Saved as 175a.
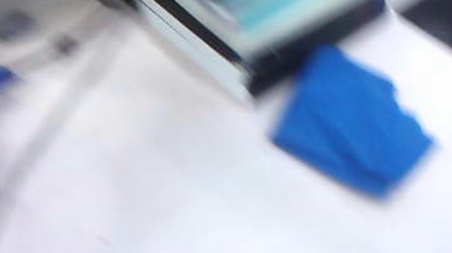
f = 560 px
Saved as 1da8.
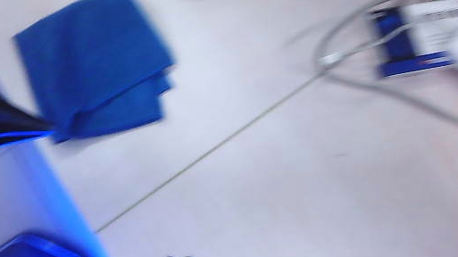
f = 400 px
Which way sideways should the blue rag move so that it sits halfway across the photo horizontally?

Right

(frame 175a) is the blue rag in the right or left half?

Right

